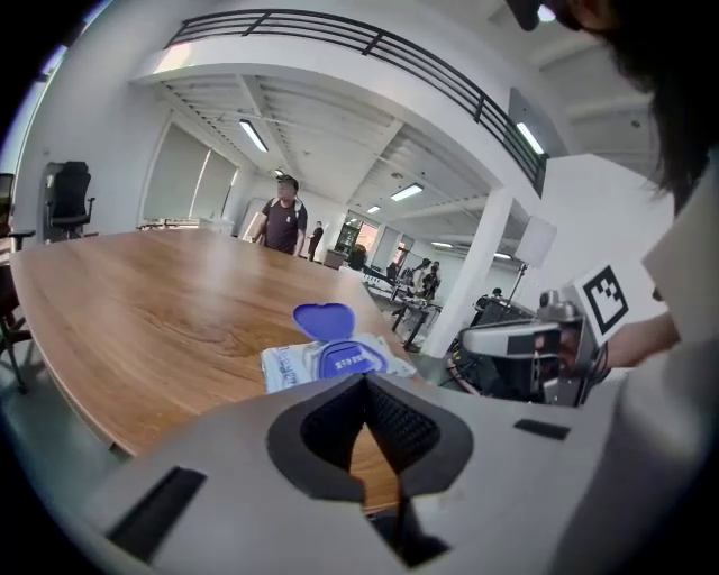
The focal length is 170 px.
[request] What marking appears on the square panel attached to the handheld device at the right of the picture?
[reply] It bears a black-and-white, blocky square marker pattern.
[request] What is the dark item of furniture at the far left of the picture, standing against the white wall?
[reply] A black office chair.
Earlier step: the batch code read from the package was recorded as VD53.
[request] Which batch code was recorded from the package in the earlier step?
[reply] VD53
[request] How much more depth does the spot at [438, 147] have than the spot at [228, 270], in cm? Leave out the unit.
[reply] 136.8
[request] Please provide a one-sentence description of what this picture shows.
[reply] A gripper is positioned at a wooden table holding a pack of wipes with an open lid, in a bright, white-walled workspace where several people are present.
